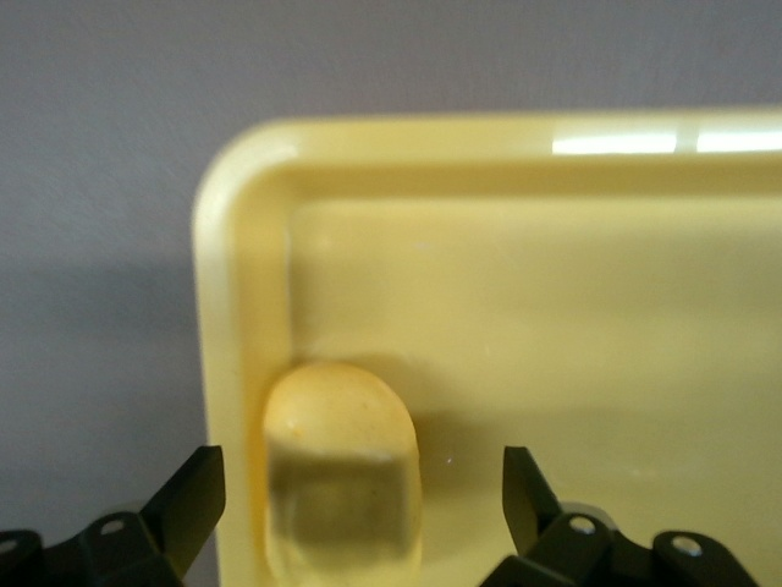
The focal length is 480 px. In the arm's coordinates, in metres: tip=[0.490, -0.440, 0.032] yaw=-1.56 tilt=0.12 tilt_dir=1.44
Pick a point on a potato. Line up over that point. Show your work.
Potato: at (342, 453)
Spot straight below the gripper: (366, 472)
Gap right in the image ≈ -0.009 m
Gap up in the image ≈ 0.008 m
Image right, in the arm's axes = (cos(yaw), sin(yaw)) = (cos(-1.56), sin(-1.56)) = (0.011, -1.000)
Image up, in the arm's axes = (-sin(yaw), cos(yaw)) = (1.000, 0.011)
Move = gap right × image right + gap up × image up = -0.009 × (0.011, -1.000) + 0.008 × (1.000, 0.011) = (0.008, 0.009) m
Target = tip + move = (0.490, -0.440) + (0.008, 0.009) = (0.498, -0.431) m
Length of the move = √(0.008² + 0.009²) = 0.012 m
Lined up before moving (within 0.02 m)? 0.012 < 0.02, so yes
